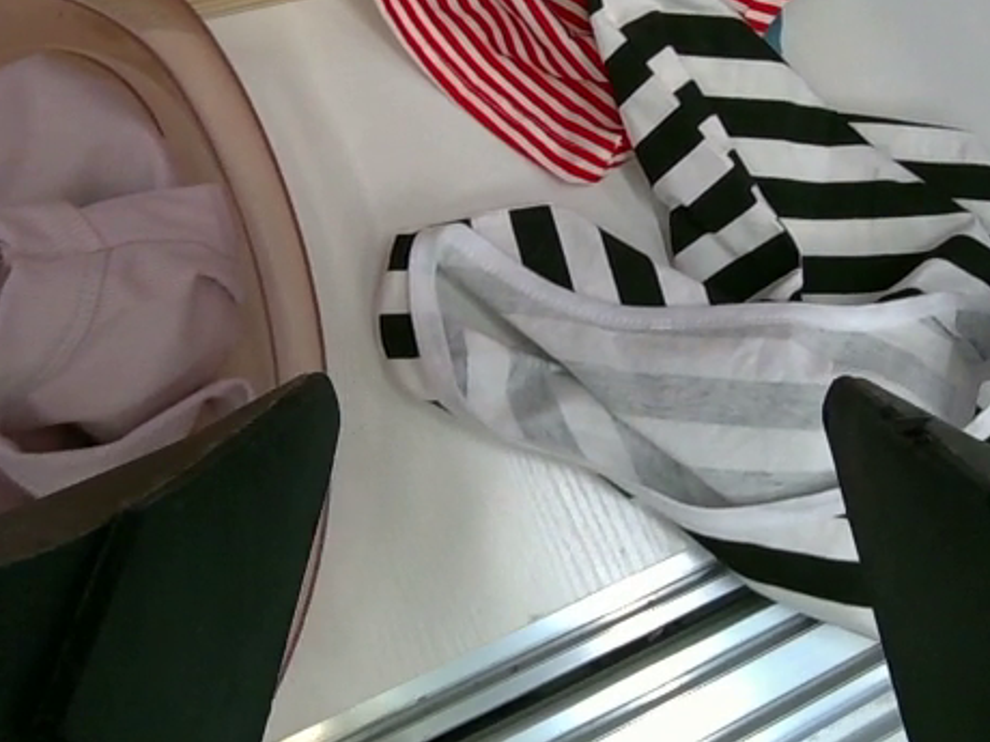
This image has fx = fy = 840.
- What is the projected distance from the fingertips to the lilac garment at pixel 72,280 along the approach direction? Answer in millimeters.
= 86
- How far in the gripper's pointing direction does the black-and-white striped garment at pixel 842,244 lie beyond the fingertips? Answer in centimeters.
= 21.7
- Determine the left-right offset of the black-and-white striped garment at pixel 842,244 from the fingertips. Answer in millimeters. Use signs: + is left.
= -125
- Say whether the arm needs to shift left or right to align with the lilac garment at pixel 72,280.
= left
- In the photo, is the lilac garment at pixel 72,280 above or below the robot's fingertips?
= above
